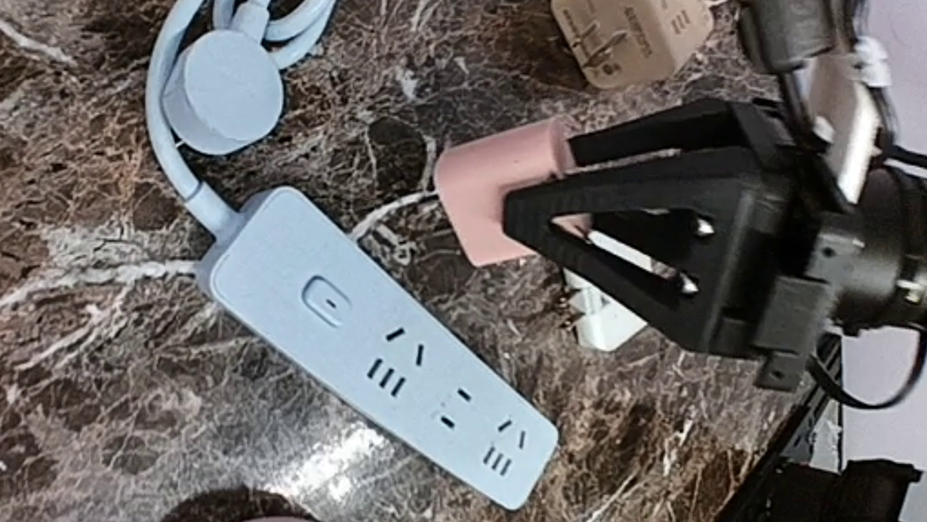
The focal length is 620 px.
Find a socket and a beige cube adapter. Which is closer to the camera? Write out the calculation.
Socket: pixel (289, 273), depth ~ 19.2 cm
Beige cube adapter: pixel (633, 15), depth ~ 26.6 cm
Depths: 19.2 < 26.6
Closer to the camera: socket
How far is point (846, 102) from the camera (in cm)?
15.7
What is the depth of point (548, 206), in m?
0.194
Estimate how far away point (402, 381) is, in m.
0.223
